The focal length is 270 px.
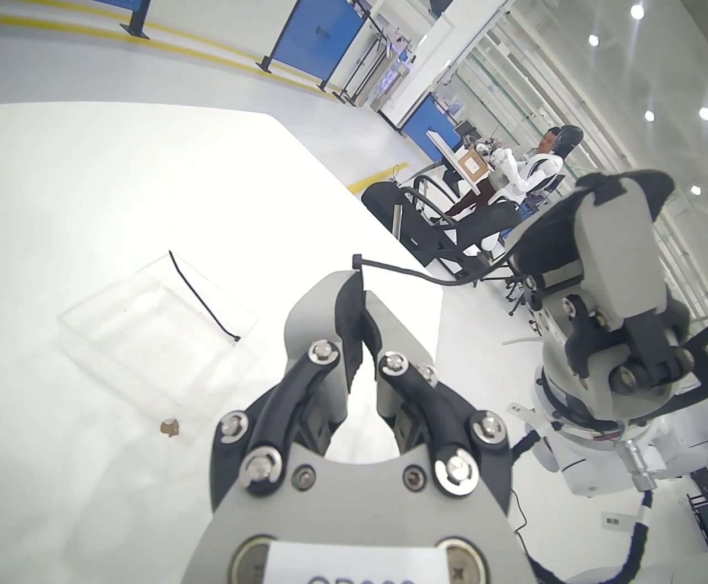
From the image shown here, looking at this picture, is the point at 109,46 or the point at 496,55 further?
the point at 496,55

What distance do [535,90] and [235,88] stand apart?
4.83 meters

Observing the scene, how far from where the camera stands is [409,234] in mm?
1277

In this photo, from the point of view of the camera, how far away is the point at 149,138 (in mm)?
322

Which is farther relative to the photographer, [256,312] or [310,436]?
[256,312]

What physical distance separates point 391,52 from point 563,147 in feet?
11.35

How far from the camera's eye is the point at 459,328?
2.46 m

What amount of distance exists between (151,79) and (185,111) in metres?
1.76

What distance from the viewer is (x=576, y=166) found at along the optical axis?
14.822 feet

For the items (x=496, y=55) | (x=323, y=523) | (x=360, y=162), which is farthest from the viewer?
(x=496, y=55)

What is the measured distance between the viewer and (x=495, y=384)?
229.6cm

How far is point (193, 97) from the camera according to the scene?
1.66 meters

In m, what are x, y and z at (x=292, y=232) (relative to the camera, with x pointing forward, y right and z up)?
(0.408, -0.104, 0.093)

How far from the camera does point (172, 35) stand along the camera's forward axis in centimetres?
176.2

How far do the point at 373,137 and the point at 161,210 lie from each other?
14.659 feet

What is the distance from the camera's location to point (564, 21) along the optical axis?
3.50m

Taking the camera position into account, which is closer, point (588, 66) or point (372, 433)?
point (372, 433)

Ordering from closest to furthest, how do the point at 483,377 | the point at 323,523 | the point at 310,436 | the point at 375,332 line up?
the point at 323,523 < the point at 310,436 < the point at 375,332 < the point at 483,377

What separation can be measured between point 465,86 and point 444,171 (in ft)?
12.12

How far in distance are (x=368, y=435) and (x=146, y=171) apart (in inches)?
15.46

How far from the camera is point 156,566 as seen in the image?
138mm

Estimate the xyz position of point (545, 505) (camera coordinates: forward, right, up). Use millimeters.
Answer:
(1794, 1348, -1565)

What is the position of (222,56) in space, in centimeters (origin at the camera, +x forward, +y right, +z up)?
(214.0, -119.9, 202.9)
